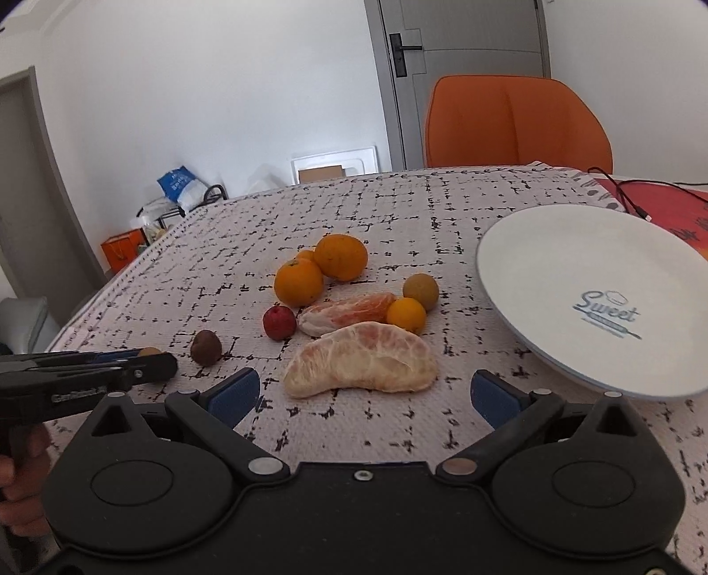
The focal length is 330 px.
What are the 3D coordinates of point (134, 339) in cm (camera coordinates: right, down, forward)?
(-21.6, 4.4, 25.5)

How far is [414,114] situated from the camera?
4.790 feet

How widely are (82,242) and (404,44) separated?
2.675 metres

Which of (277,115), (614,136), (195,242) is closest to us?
(195,242)

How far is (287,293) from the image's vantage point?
244mm

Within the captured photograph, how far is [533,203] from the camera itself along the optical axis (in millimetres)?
337

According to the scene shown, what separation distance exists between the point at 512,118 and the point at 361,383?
2.462 feet

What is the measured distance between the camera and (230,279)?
0.300 m

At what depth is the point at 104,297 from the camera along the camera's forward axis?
0.336m

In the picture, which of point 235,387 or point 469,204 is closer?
point 235,387

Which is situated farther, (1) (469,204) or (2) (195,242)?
(2) (195,242)

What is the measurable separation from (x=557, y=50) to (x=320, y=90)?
3.984 ft

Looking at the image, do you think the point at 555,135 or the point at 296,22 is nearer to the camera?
the point at 555,135

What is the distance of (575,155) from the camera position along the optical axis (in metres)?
0.617

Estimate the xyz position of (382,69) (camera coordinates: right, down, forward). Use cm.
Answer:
(8.9, -107.6, 133.7)

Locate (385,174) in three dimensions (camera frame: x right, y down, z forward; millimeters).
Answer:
(33, -184, 494)

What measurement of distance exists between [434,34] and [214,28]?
1165mm

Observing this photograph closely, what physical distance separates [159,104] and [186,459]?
2216 millimetres

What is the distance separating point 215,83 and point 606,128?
190.4cm

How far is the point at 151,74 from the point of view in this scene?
4.475 feet

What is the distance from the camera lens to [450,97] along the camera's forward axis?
615 mm

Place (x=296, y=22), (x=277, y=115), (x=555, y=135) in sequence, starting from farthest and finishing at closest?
1. (x=277, y=115)
2. (x=296, y=22)
3. (x=555, y=135)

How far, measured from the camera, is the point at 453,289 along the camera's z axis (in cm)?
23.9
